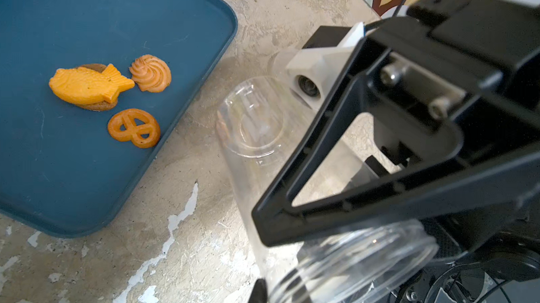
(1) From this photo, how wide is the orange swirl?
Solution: 0.037m
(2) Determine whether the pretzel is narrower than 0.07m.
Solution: yes
